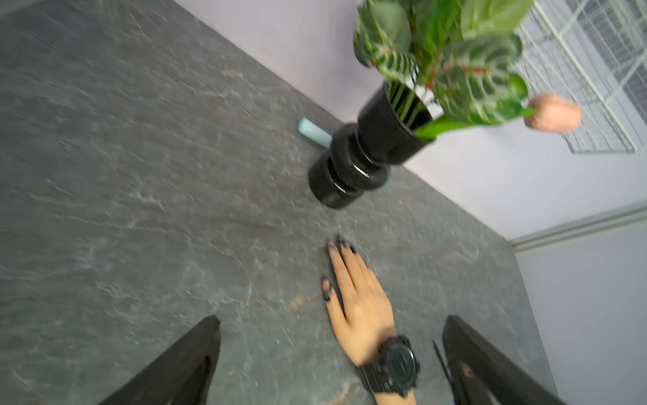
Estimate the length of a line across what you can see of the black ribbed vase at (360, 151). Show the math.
Real size ~ 9.6 cm
Endpoints: (339, 128), (386, 179)
Apparent size = sqrt((386 - 339)**2 + (179 - 128)**2) = 69 px
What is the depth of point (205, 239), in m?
0.262
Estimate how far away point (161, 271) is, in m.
0.229
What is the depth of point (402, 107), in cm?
26.8
